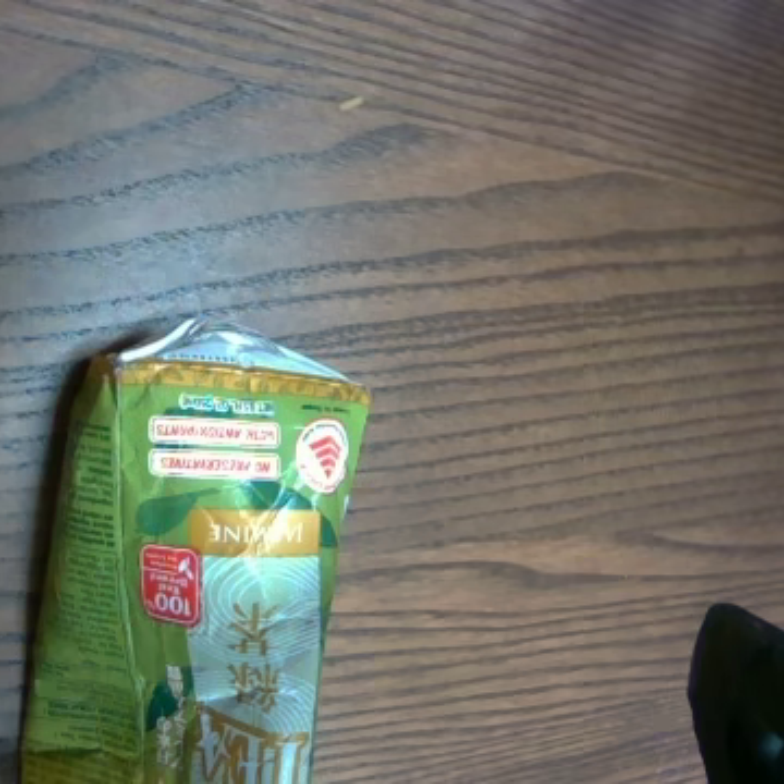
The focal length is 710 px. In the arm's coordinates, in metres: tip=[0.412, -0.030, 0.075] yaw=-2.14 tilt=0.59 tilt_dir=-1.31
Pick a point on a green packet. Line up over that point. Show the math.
Green packet: pixel (214, 438)
Going straight down, the gripper lands at: (217, 571)
Offset right in the picture ≈ 0.000 m
Offset up in the picture ≈ 0.024 m
Picture right, in the arm's axes = (cos(yaw), sin(yaw)) = (cos(-2.14), sin(-2.14)) = (-0.539, -0.842)
Picture up, in the arm's axes = (-sin(yaw), cos(yaw)) = (0.842, -0.539)
Move = offset right · picture right + offset up · picture up = 0.000 · (-0.539, -0.842) + 0.024 · (0.842, -0.539) = (0.020, -0.013) m
New position = tip + move = (0.412, -0.030) + (0.020, -0.013) = (0.432, -0.043) m
Length of the move = √(0.020² + (-0.013)²) = 0.024 m
Lined up already (within 0.02 m)? 0.024 ≥ 0.02, so no
